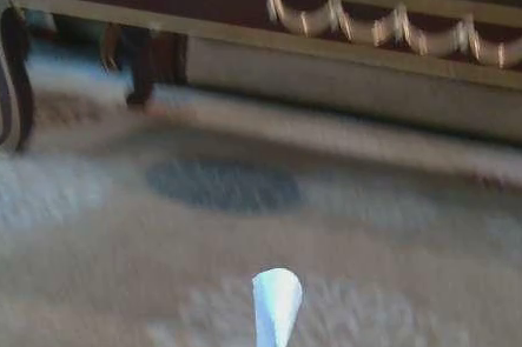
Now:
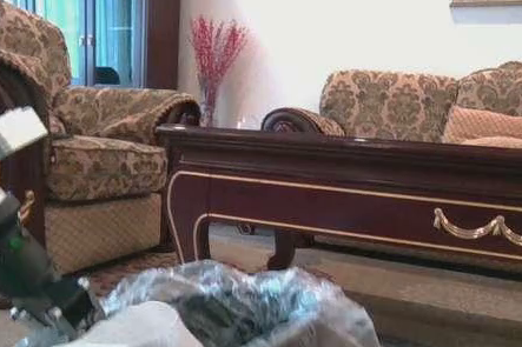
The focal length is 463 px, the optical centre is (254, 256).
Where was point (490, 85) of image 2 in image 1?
out of view
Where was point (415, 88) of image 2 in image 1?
out of view
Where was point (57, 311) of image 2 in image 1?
out of view
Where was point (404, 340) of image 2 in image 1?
[251, 165]
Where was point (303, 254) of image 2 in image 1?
[171, 93]
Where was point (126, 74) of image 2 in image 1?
out of view
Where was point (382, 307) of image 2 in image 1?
[241, 139]
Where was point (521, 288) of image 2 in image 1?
[387, 129]
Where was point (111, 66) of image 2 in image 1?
out of view
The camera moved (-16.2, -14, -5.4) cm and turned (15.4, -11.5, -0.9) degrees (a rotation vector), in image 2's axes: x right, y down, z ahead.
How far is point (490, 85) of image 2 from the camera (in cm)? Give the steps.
Same point in image 1: out of view, so can't triangulate
Depth by eye ≈ 243.5 cm
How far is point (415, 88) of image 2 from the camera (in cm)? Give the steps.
Same point in image 1: out of view, so can't triangulate
Depth by eye ≈ 254.9 cm
